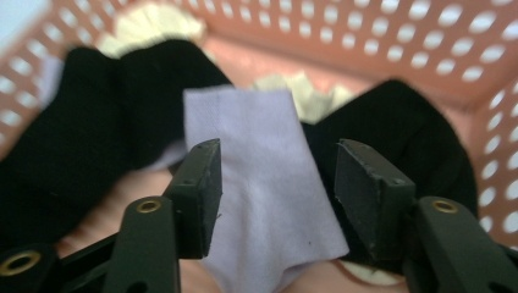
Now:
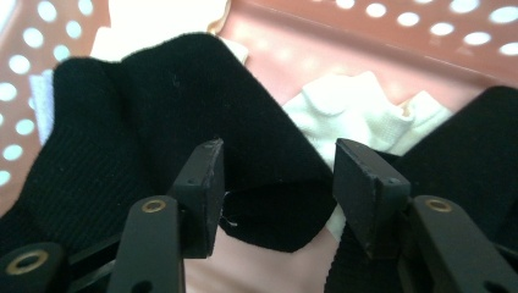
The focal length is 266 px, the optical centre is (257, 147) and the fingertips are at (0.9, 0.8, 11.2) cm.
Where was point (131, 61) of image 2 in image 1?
[127, 57]
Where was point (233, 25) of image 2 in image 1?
[209, 43]
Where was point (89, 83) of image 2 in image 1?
[91, 63]
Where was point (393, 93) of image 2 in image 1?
[321, 86]
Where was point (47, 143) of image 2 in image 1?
[46, 107]
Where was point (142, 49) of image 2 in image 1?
[137, 49]
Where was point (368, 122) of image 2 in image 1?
[300, 102]
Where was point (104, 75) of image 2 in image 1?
[104, 63]
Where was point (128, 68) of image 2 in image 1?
[124, 62]
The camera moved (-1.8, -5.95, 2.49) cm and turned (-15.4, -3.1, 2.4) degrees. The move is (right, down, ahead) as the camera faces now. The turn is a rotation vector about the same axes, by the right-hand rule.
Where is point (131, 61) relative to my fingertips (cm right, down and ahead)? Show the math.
Same point in image 1: (127, 57)
Lens distortion: small
With the camera's turn undone = (127, 57) rotated by (15.4, 3.1, -2.4) degrees = (122, -23)
Parallax in y = -23 − 61 = -84 px
Pixels from centre = -23 − 147 = -170 px
Depth = (focal length × move down − pixels from centre × move ahead) / parallax = (266 × (-5.95) − (-170) × 2.49) / (-84) = (-1582.7 − (-423.3)) / (-84) = -1159.4 / (-84) = 13.8 cm
Right of the camera = (x − centre x) × depth / focal length = (131 − 257) × 13.8 / 266 = -6.5 cm
Down from the camera = (y − centre y) × depth / focal length = (61 − 147) × 13.8 / 266 = -4.5 cm
From the fingertips = (right, down, depth) − fingertips = (-6.5, -4.5, 13.8) − (0.9, 0.8, 11.2) = (-7.4, -5.3, 2.6) cm
Would closing now pinch that exact spot? no
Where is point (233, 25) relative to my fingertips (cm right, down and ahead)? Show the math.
Same point in image 1: (209, 43)
Lens distortion: small
With the camera's turn undone = (209, 43) rotated by (15.4, 3.1, -2.4) degrees = (211, -48)
Parallax in y = -48 − 25 = -73 px
Pixels from centre = -48 − 147 = -195 px
Depth = (focal length × move down − pixels from centre × move ahead) / parallax = (266 × (-5.95) − (-195) × 2.49) / (-73) = (-1582.7 − (-485.55)) / (-73) = -1097.15 / (-73) = 15.0 cm
Right of the camera = (x − centre x) × depth / focal length = (233 − 257) × 15.0 / 266 = -1.4 cm
Down from the camera = (y − centre y) × depth / focal length = (25 − 147) × 15.0 / 266 = -6.9 cm
From the fingertips = (right, down, depth) − fingertips = (-1.4, -6.9, 15.0) − (0.9, 0.8, 11.2) = (-2.3, -7.7, 3.8) cm
Would closing now pinch that exact spot? no
